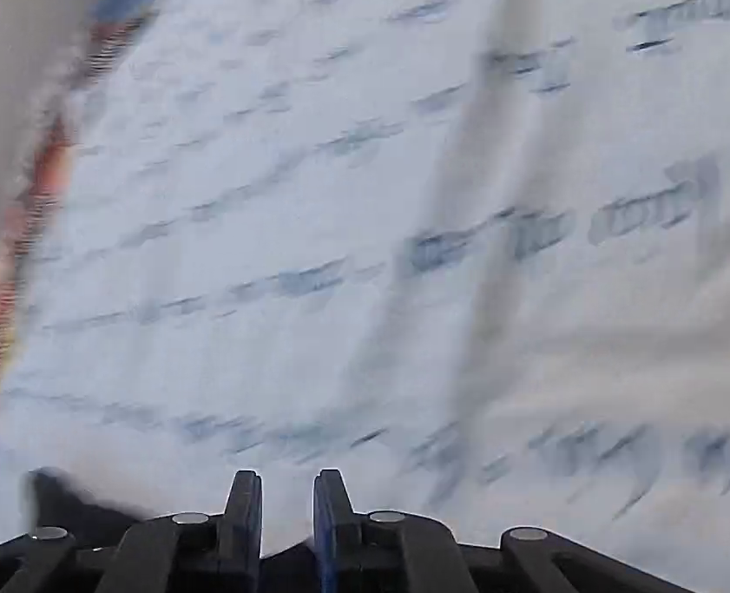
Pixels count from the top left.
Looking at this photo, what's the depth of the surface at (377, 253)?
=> Its depth is about 25.1 cm.
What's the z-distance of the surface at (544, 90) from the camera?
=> Depth: 21.2 cm.
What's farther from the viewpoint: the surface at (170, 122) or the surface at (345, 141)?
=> The surface at (170, 122) is further.
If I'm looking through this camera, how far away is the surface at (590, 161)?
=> Close to 18.8 cm.
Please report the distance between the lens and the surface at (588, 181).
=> Roughly 18.6 cm.
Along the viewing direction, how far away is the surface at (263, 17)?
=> About 47.0 cm.
